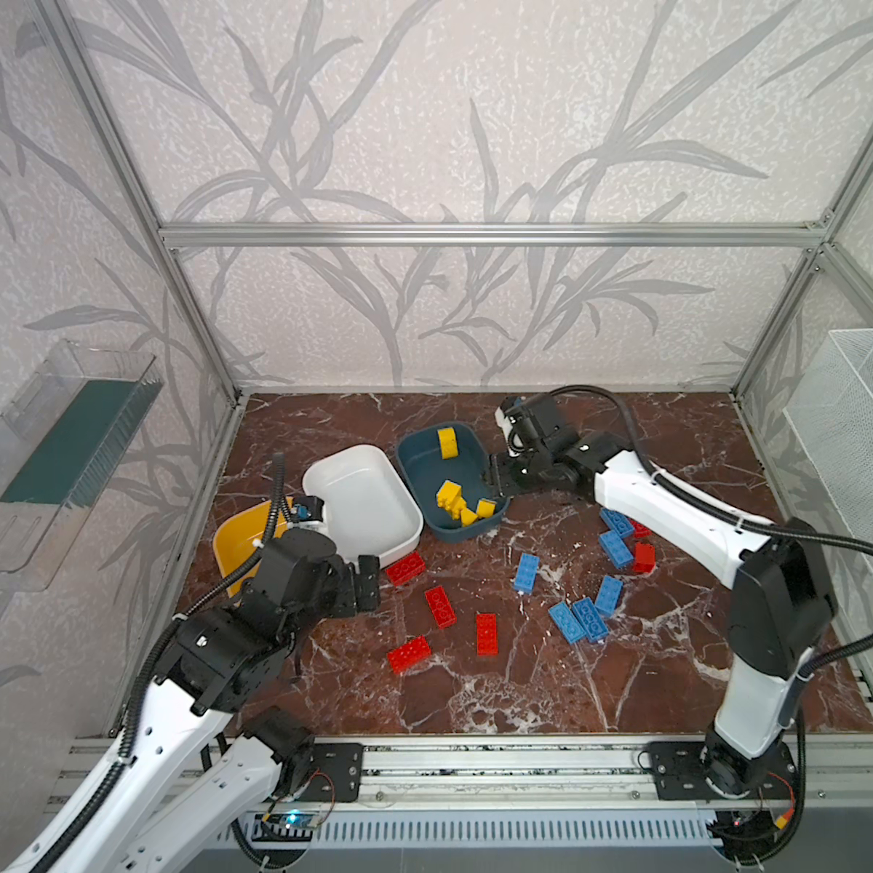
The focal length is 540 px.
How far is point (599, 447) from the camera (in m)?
0.63
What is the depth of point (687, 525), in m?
0.53
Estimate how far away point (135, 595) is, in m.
0.92
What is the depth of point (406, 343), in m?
1.18
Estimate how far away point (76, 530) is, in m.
0.63
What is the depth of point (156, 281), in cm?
99.1
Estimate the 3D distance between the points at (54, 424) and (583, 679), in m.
0.85
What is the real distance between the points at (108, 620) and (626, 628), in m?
0.84
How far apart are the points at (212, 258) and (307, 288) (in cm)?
17.7
